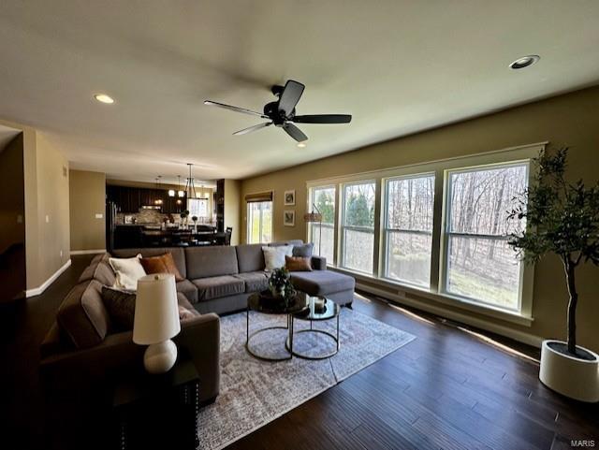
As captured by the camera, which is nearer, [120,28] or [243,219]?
[120,28]

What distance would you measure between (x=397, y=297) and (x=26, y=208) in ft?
20.0

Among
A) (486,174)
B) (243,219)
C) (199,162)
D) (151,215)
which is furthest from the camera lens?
(151,215)

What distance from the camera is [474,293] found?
10.7 feet

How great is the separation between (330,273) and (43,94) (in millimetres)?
4166

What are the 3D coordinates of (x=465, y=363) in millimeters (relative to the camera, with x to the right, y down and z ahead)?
(1626, 1355, 2424)

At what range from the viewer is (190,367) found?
151 centimetres

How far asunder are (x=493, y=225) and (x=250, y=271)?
3471 millimetres

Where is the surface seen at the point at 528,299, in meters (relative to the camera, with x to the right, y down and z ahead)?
(2.59, 0.85, 2.80)

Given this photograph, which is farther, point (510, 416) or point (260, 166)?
point (260, 166)

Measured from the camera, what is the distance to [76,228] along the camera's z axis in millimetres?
7742

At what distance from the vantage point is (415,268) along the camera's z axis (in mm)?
3963

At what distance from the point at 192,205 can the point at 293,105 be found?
10.7 meters

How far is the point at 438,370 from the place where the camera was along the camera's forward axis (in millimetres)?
2311

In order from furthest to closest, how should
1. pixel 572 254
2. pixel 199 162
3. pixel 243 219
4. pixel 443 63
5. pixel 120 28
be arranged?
pixel 243 219 → pixel 199 162 → pixel 572 254 → pixel 443 63 → pixel 120 28

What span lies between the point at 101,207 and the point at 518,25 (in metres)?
10.3

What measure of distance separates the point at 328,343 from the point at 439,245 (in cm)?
217

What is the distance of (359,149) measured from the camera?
4785mm

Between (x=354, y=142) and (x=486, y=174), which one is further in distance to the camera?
(x=354, y=142)

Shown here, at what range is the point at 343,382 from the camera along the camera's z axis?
6.96 feet

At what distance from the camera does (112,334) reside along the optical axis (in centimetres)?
160

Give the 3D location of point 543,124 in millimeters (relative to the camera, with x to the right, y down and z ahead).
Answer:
(2663, -1094, 2705)

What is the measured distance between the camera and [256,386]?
2.02 m
